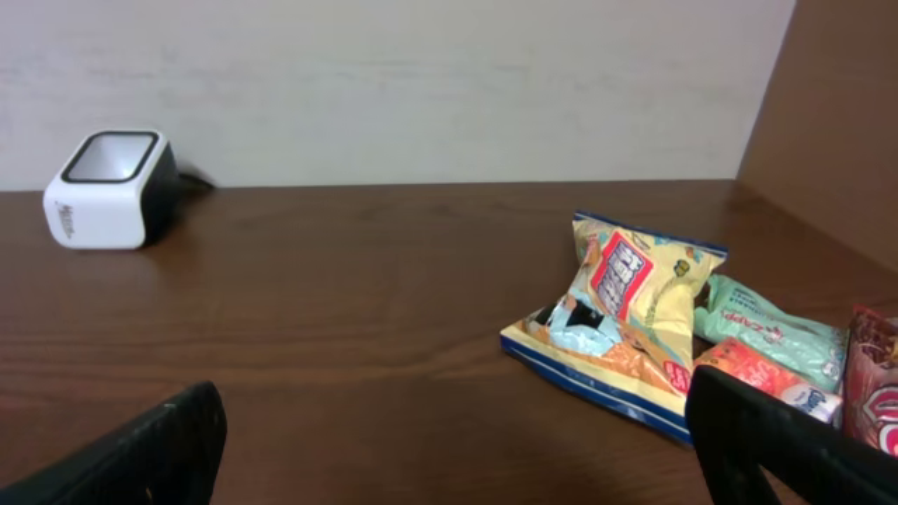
distance, fingertips to the green packet ... 34.1 cm
fingertips to the yellow chip bag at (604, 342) along approach axis ... 16.2 cm
side shift to align with the yellow chip bag ... right: 9.8 cm
